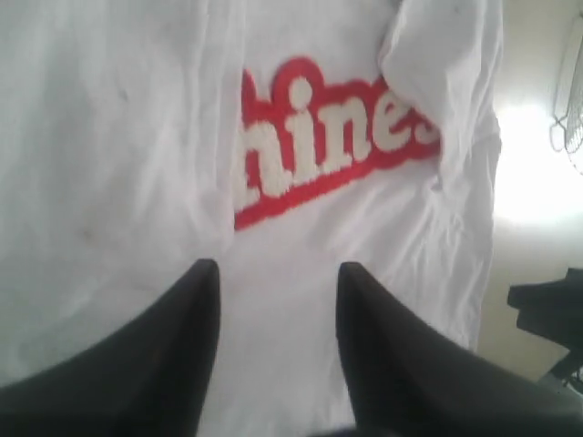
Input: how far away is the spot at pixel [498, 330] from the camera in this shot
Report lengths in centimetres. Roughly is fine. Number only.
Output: 56
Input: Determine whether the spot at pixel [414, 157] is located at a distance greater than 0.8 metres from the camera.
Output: No
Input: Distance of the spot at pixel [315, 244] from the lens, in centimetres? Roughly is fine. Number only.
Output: 28
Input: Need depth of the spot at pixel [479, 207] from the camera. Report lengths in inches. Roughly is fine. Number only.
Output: 17
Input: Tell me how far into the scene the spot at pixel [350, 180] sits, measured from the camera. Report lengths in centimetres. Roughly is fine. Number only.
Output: 29
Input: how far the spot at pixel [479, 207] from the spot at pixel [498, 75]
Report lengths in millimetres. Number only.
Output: 122
